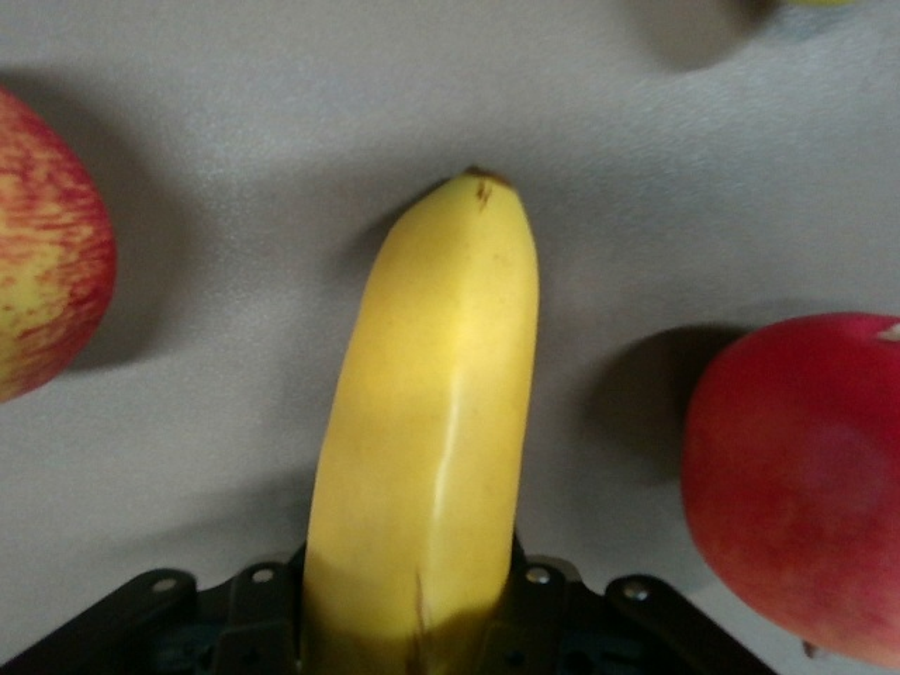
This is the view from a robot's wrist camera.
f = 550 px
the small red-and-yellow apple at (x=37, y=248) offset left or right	5.8 centimeters left
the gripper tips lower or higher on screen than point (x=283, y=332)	Lower
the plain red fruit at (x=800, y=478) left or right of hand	Right
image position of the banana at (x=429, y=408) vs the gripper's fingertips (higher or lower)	Higher
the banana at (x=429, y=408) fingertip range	8.0 centimeters
